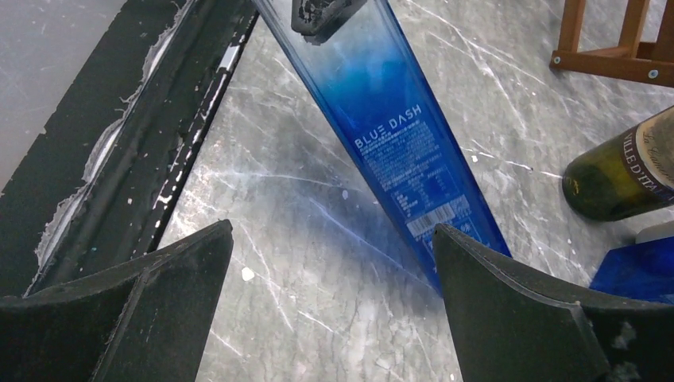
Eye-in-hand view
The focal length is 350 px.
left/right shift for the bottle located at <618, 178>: right by 246mm
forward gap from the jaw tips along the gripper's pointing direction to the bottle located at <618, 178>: 119mm
